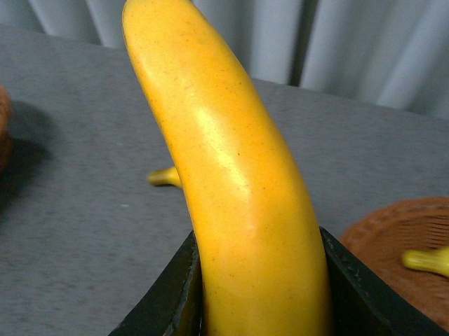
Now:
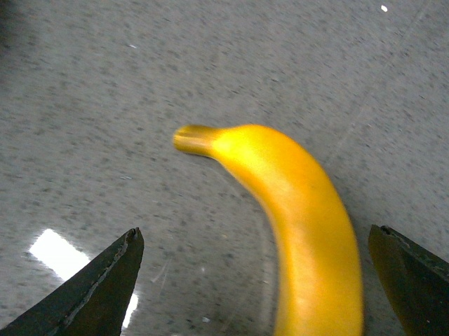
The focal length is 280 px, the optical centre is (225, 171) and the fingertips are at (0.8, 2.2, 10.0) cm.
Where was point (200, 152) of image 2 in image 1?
[163, 182]
